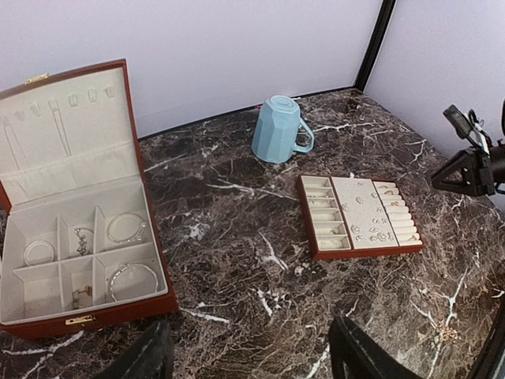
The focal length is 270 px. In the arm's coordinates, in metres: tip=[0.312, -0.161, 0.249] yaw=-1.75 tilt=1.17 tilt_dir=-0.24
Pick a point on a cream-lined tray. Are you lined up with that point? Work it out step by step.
Cream-lined tray: pixel (357, 217)
Going straight down, the gripper lands at: (224, 375)
Error right in the picture ≈ 0.206 m
Error up in the picture ≈ 0.228 m
Picture right, in the arm's axes = (cos(yaw), sin(yaw)) = (cos(-1.75), sin(-1.75)) = (-0.178, -0.984)
Picture up, in the arm's axes = (-sin(yaw), cos(yaw)) = (0.984, -0.178)
Move = error right × picture right + error up × picture up = 0.206 × (-0.178, -0.984) + 0.228 × (0.984, -0.178) = (0.188, -0.243) m
Target = tip + move = (0.312, -0.161) + (0.188, -0.243) = (0.500, -0.404) m
Distance to move = √(0.188² + (-0.243)²) = 0.307 m
Lined up (within 0.02 m)? 0.307 ≥ 0.02, so no
